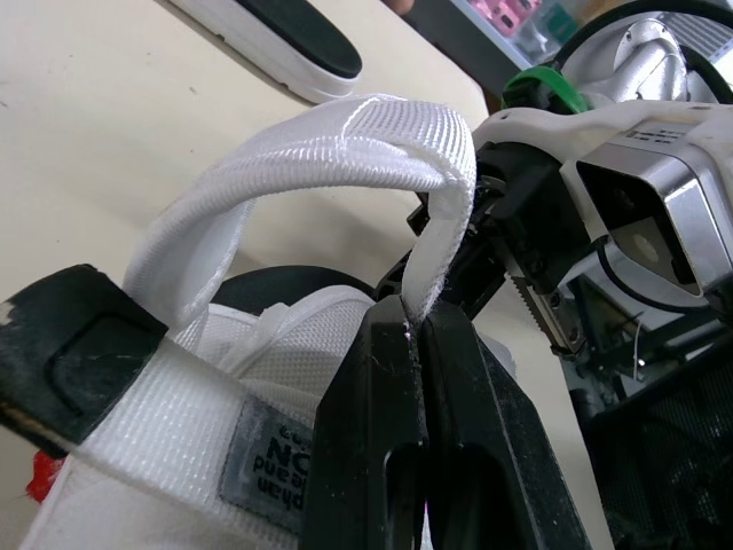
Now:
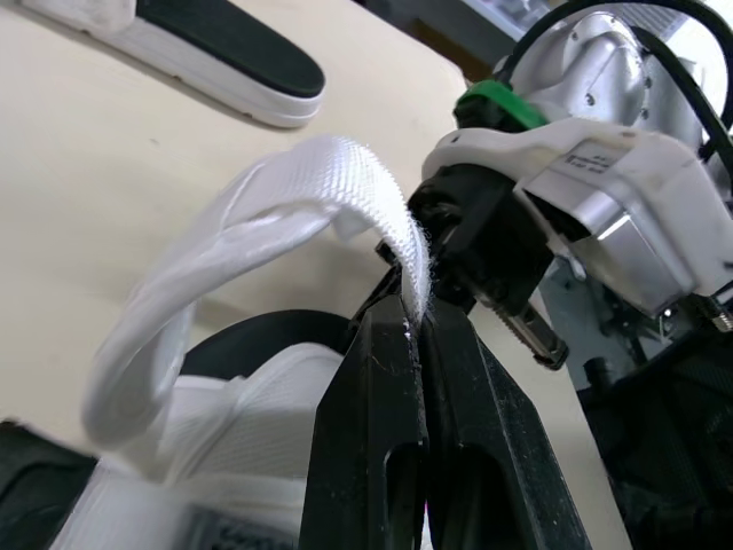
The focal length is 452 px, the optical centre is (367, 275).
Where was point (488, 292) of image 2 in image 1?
[525, 266]
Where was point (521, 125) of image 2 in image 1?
[571, 110]
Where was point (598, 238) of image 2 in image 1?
[664, 200]
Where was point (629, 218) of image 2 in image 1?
[697, 183]
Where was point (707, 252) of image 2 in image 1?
out of view
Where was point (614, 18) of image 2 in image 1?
[665, 29]
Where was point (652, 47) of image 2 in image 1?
[696, 63]
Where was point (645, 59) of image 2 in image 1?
[688, 73]
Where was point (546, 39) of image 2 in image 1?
[599, 38]
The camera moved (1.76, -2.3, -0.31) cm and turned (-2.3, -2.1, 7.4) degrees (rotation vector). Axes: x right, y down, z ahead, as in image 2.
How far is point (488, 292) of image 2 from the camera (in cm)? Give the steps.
In image 1: (525, 266)
Lens distortion: small
Without the rotation = (525, 266) rotated by (2.3, 2.1, -7.4) degrees = (541, 226)
Shift in y = 226 − 292 = -66 px
Pixels from centre = 226 − 275 = -49 px
Depth = (focal length × move down − pixels from centre × move ahead) ÷ shift = (452 × (-2.3) − (-49) × (-0.31)) ÷ (-66) = (-1039.6 − 15.19) ÷ (-66) = -1054.79 ÷ (-66) = 16.0 cm
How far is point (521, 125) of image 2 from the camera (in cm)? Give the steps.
In image 1: (571, 110)
Lens distortion: small
Without the rotation = (571, 110) rotated by (2.3, 2.1, -7.4) degrees = (570, 59)
Shift in y = 59 − 125 = -66 px
Pixels from centre = 59 − 275 = -216 px
Depth = (focal length × move down − pixels from centre × move ahead) ÷ shift = (452 × (-2.3) − (-216) × (-0.31)) ÷ (-66) = (-1039.6 − 66.96) ÷ (-66) = -1106.56 ÷ (-66) = 16.8 cm
